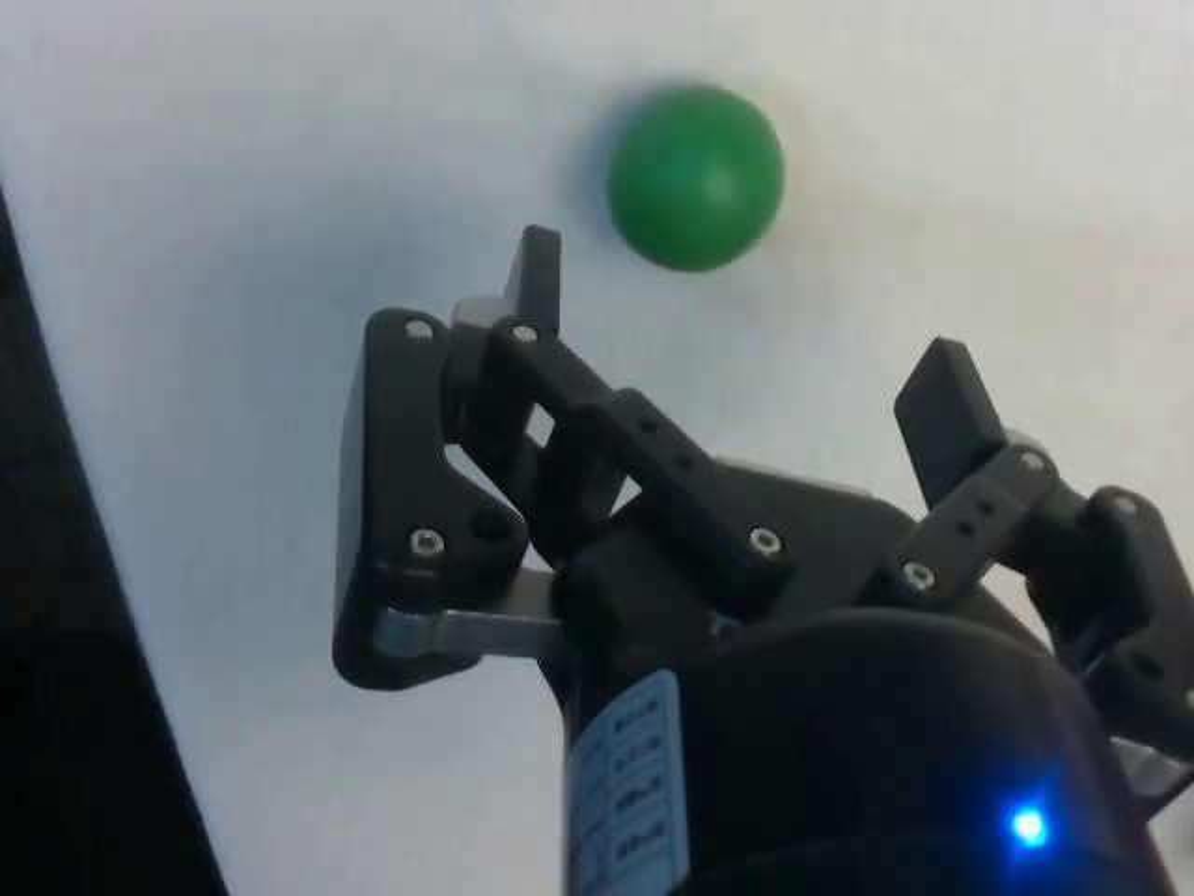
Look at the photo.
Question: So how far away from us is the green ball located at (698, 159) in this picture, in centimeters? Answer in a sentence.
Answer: The green ball located at (698, 159) is at a depth of 26.0 centimeters.

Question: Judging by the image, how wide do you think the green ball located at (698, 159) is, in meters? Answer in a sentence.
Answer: The span of the green ball located at (698, 159) from edge to edge is 0.040 meters.

